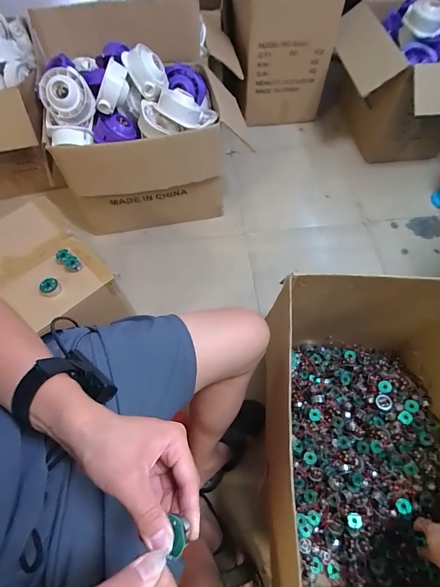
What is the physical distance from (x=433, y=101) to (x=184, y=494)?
1.523m

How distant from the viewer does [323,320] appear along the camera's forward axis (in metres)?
0.887

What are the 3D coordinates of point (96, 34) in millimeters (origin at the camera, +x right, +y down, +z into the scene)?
(-399, -841, 1099)

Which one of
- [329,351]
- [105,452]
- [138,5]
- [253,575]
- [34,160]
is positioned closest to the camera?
[105,452]

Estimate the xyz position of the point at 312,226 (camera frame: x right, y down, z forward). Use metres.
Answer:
(0.404, -0.289, 1.389)

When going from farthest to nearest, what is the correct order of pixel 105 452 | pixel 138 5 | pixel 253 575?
1. pixel 138 5
2. pixel 253 575
3. pixel 105 452

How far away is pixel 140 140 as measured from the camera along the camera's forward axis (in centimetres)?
99.4

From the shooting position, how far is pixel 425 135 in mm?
1436

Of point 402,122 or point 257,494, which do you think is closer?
point 257,494

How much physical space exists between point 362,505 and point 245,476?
1.012 ft

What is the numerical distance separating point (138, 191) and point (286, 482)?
976 mm

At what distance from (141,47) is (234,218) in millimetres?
676

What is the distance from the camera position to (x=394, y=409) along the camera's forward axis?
32.00 inches

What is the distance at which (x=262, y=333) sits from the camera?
0.584m

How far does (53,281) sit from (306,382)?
2.408ft

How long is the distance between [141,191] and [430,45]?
1.326 meters

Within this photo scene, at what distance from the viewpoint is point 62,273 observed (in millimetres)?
746

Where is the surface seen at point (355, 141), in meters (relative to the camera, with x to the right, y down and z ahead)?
(0.701, -0.773, 1.658)

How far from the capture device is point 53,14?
1.043 meters

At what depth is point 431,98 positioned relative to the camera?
3.943 ft

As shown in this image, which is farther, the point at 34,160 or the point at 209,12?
the point at 209,12

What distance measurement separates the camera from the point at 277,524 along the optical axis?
20.94 inches
